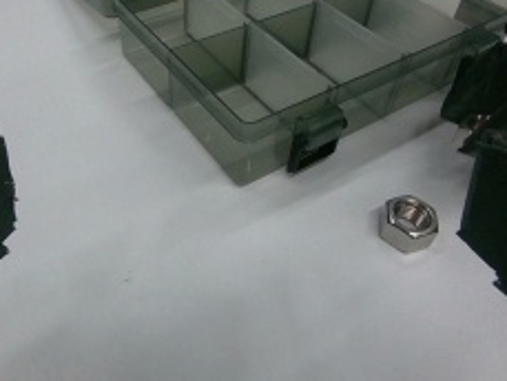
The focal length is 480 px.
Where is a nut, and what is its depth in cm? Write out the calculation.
Position in the image: (410, 218)
Edge pixels: (381, 223), (437, 223)
Size in the image = 437 − 381 = 56 px
True size ≈ 2.2 cm
Depth = focal length × true size ÷ size in the image = 480 × 2.2 ÷ 56 = 18.9 cm
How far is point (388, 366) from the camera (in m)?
0.17
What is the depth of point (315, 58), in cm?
28.7
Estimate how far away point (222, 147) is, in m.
0.23
